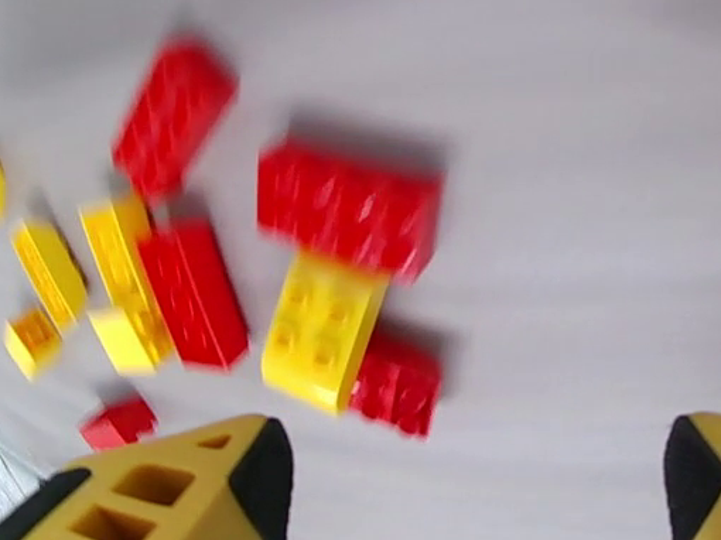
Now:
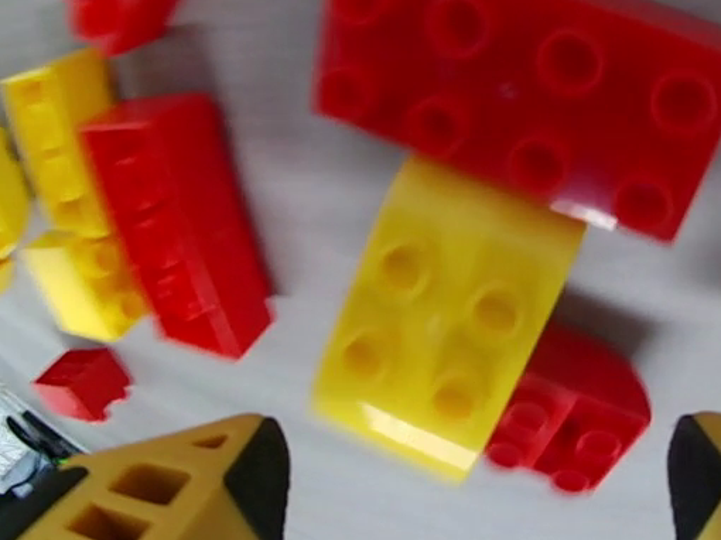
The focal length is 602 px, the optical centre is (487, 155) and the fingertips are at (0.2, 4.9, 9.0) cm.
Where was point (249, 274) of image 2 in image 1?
[233, 323]
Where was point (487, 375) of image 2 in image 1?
[336, 347]
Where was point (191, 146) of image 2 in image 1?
[198, 251]
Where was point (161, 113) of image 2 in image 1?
[182, 232]
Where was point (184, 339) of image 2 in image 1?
[196, 361]
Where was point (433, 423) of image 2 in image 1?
[314, 375]
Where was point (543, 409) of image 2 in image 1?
[382, 377]
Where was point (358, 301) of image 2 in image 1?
[280, 317]
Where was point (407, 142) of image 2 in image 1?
[294, 243]
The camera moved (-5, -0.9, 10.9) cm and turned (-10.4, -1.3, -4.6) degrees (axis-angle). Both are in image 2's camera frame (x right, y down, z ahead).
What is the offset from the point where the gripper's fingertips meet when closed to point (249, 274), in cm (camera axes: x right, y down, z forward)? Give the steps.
Match in image 1: (233, 323)
Lens distortion: too large to triangulate
Estimated depth ≈ 13.7 cm
Right of the camera ≈ -5.9 cm
Down from the camera ≈ 2.9 cm
Offset = (right, down, depth) - fingertips = (-5.9, 2.9, 13.7) - (0.2, 4.9, 9.0) = (-6.1, -2.0, 4.7) cm
Would closing now pinch that exact spot? no
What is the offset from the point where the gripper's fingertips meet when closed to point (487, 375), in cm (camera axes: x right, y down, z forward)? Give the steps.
Match in image 1: (336, 347)
Lens distortion: too large to triangulate
Estimated depth ≈ 8.9 cm
Right of the camera = (x - centre x) × depth / focal length = (487 - 487) × 8.9 / 602 = 0.0 cm
Down from the camera = (y - centre y) × depth / focal length = (375 - 155) × 8.9 / 602 = 3.3 cm
Offset = (right, down, depth) - fingertips = (0.0, 3.3, 8.9) - (0.2, 4.9, 9.0) = (-0.2, -1.6, -0.1) cm
Would closing now pinch that exact spot? maybe
